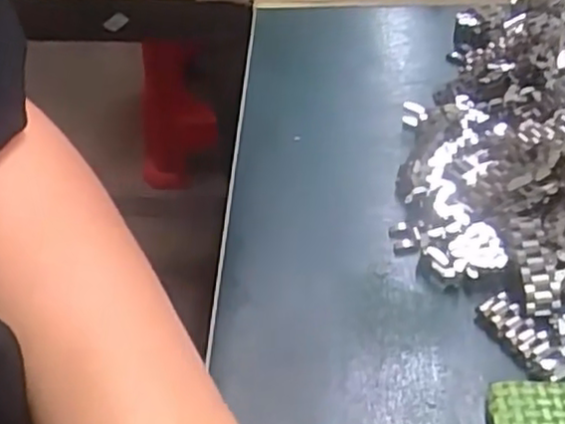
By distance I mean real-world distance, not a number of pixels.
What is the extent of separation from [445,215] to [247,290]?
0.084 meters

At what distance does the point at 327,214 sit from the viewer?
308 mm

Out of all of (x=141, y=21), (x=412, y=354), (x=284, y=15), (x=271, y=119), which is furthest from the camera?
(x=141, y=21)

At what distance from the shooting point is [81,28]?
0.502m

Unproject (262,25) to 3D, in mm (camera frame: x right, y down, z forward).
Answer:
(-12, -109, 415)

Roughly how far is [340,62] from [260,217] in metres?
0.117

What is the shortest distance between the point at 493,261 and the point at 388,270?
41 millimetres

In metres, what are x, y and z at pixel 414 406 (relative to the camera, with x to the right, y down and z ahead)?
(0.045, 0.067, 0.248)

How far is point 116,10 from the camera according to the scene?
494mm

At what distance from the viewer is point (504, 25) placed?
37.1cm

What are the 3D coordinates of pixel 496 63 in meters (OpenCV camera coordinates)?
(0.105, -0.073, 0.345)

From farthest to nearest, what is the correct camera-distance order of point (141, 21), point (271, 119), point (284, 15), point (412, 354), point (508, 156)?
point (141, 21) → point (284, 15) → point (271, 119) → point (508, 156) → point (412, 354)

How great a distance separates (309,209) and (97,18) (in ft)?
0.889

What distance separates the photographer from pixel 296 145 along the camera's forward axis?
339mm

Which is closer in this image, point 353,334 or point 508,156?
point 353,334

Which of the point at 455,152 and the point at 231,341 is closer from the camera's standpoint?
the point at 231,341

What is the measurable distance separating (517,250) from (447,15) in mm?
189

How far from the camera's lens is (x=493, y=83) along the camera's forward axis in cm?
33.5

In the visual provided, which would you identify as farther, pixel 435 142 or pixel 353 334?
pixel 435 142

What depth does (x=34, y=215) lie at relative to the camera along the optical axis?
0.239 meters

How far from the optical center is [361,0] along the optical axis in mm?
422

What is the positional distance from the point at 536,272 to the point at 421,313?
4.5 centimetres

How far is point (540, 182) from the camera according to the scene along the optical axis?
274 mm
